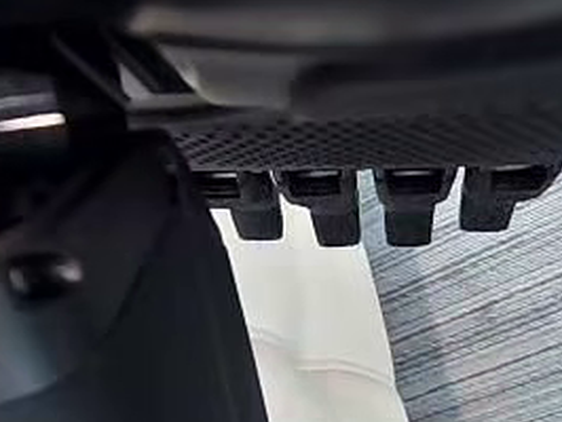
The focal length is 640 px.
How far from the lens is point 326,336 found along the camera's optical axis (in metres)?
0.468

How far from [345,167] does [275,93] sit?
30 mm

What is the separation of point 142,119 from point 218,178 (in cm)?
3.0

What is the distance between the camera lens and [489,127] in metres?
0.071

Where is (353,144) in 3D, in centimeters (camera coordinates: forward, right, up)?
(7.8, 0.9, 0.8)

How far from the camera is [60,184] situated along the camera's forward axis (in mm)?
55

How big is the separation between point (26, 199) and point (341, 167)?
42mm

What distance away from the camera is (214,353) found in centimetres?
6.5

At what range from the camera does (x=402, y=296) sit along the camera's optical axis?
63.4 cm

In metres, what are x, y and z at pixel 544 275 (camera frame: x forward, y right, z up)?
(0.557, 0.240, -0.057)

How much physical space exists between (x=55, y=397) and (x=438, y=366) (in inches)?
22.78

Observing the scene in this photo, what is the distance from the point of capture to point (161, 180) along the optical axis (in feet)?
0.203

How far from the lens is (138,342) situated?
53 millimetres

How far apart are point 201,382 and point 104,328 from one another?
0.047 feet

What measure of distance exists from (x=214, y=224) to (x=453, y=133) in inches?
1.16

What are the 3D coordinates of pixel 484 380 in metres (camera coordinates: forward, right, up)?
(0.552, 0.188, -0.154)

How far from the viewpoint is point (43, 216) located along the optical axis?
0.050m

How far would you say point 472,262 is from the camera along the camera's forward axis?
0.602m
